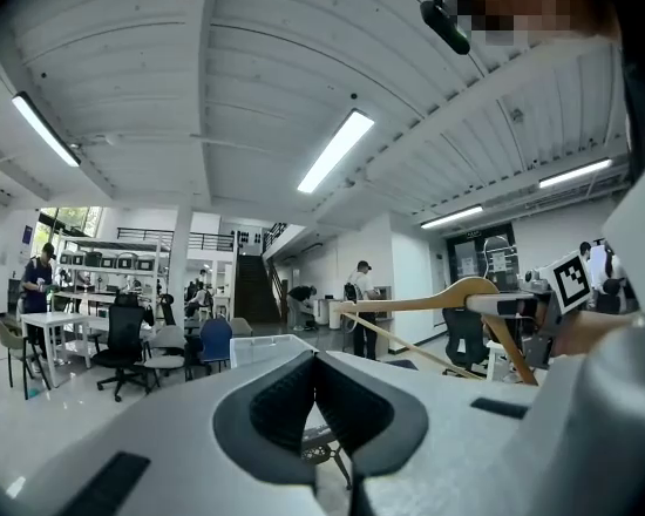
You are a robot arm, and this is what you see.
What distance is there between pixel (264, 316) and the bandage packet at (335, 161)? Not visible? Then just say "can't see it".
can't see it
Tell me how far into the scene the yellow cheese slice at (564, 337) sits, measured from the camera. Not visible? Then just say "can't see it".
can't see it
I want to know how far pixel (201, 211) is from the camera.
It's 2.65 m away.
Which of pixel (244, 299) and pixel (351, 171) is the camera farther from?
My answer is pixel (244, 299).
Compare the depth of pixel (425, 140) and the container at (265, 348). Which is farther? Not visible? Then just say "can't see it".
Pixel (425, 140) is deeper.
